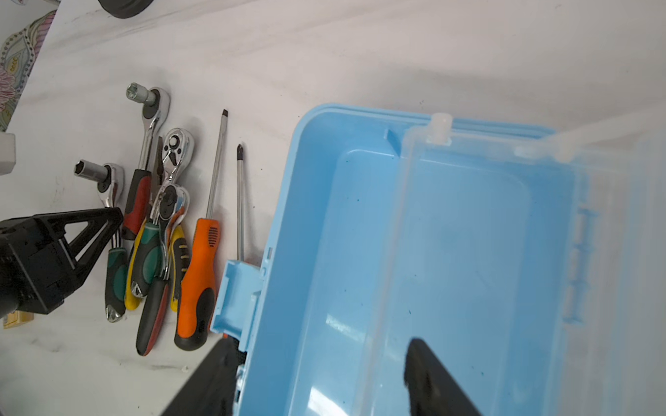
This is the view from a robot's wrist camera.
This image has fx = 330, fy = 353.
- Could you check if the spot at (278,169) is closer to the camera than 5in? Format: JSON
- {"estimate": false}
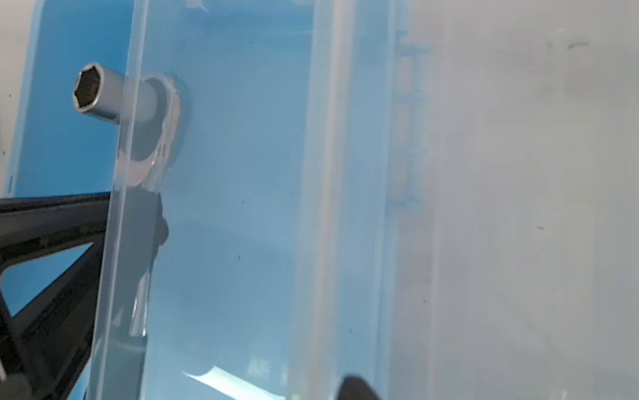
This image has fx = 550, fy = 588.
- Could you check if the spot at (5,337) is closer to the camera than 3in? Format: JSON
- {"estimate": false}
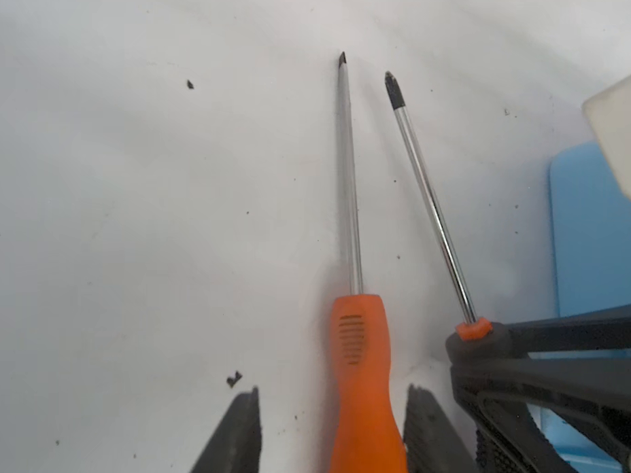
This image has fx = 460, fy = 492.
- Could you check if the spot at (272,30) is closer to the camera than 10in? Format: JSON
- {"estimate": true}
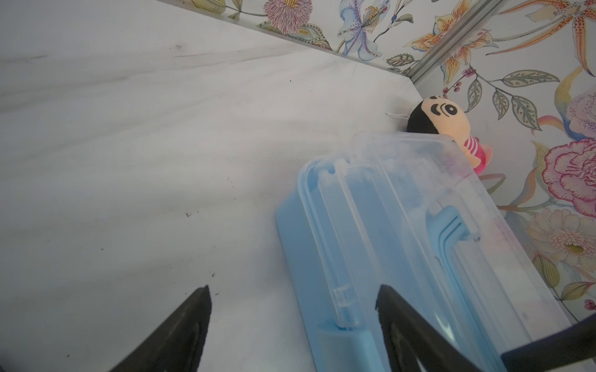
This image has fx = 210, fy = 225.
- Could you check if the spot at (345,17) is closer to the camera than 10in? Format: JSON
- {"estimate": false}
